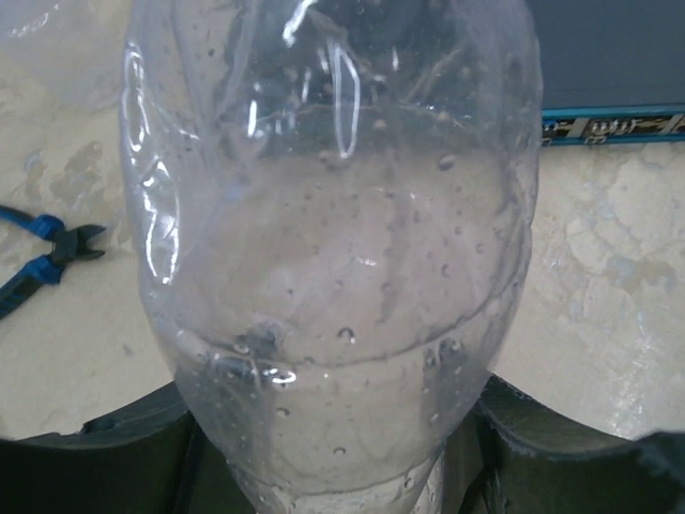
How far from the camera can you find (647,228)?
1.047 ft

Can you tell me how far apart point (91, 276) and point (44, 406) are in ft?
0.323

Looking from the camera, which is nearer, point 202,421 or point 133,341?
point 202,421

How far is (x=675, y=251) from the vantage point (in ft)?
1.018

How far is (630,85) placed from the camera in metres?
0.313

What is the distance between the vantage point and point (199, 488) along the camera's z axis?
8.3 centimetres

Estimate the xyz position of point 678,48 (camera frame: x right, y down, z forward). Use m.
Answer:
(0.245, -0.152, 0.317)

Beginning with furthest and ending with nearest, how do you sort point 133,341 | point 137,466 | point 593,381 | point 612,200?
point 133,341, point 612,200, point 593,381, point 137,466

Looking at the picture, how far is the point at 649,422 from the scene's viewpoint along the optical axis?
278 mm

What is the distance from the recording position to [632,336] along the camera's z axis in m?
0.297

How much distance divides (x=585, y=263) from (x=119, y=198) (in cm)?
37.2

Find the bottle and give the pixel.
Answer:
(335,246)

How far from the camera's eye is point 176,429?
7.5 centimetres

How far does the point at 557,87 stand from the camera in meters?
0.322

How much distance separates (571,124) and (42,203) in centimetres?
43.2

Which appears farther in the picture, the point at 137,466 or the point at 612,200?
the point at 612,200

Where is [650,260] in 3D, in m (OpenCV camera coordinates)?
(0.219, 0.003, 0.311)

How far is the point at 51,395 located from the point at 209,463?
324 mm
